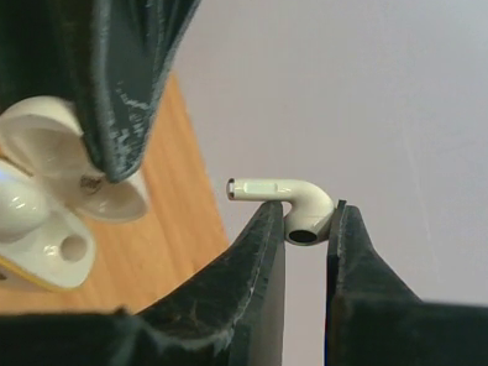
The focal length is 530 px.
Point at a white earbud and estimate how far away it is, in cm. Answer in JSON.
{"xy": [16, 212], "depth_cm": 12.5}
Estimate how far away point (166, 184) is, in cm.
53.3
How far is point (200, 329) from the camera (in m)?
0.067
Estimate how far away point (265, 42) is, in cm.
56.7
